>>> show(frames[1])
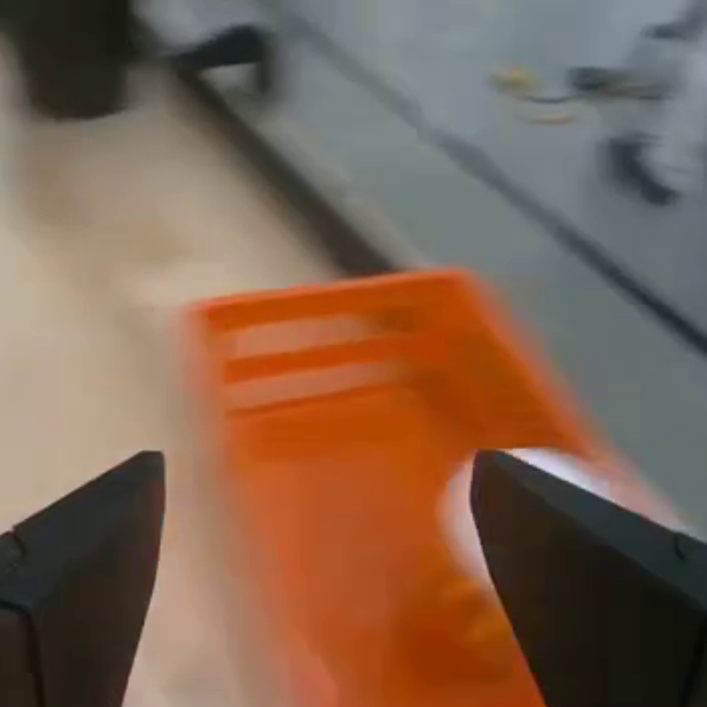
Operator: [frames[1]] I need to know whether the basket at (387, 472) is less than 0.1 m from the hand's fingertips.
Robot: no
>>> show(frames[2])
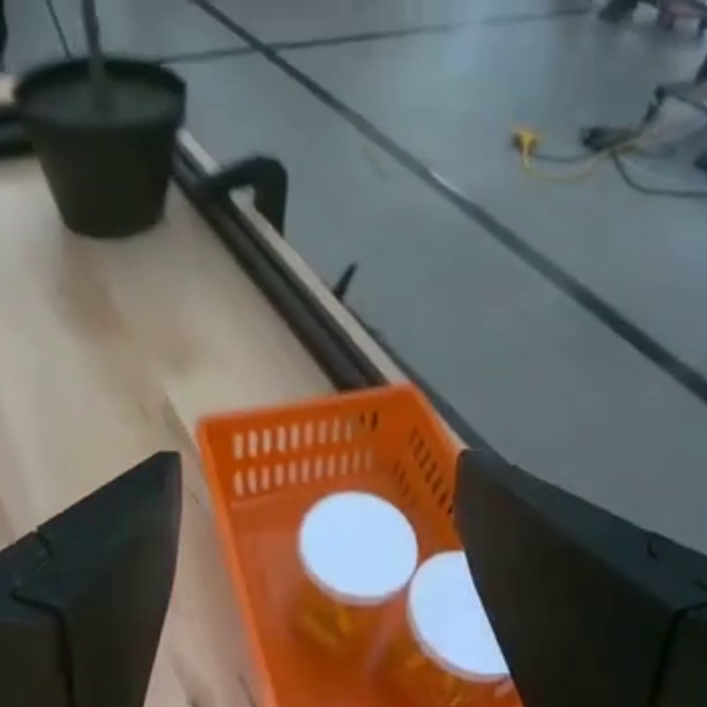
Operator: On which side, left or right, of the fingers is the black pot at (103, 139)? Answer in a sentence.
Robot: Compared with the jaws, the black pot at (103, 139) is off to the left.
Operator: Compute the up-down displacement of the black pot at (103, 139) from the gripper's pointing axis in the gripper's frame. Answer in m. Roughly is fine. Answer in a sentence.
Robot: In the tool frame, the up-or-down offset from the tool line to the black pot at (103, 139) is 0.04 m up.
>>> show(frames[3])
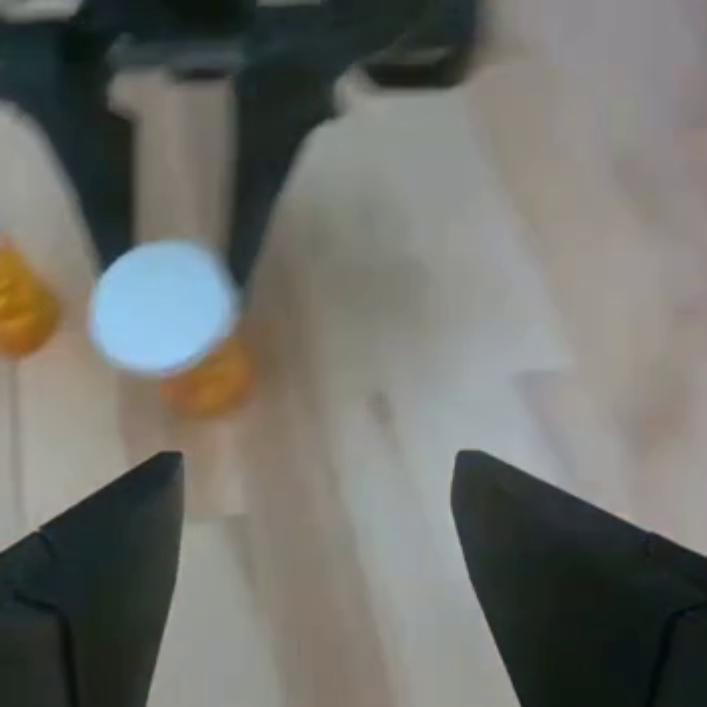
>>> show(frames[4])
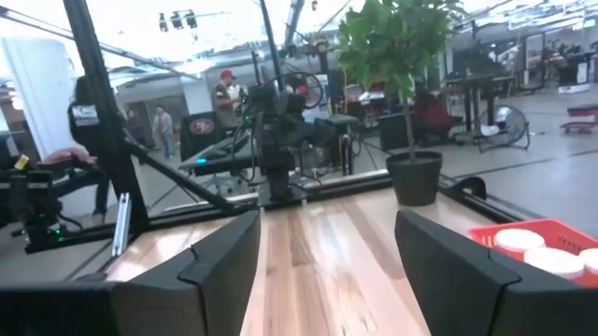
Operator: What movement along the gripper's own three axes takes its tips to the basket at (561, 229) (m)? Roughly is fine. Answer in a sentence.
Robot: To land the fingertips on the basket at (561, 229), translate the gripper 0.32 m to the right, 0.15 m down and 0.23 m forward.
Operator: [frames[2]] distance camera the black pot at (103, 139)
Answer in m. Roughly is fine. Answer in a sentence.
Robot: Seen from the camera, the black pot at (103, 139) lies at a depth of 0.42 m.
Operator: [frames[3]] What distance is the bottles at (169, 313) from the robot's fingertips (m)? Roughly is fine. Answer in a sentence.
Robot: The gap between the jaw tips and the bottles at (169, 313) is about 0.11 m.
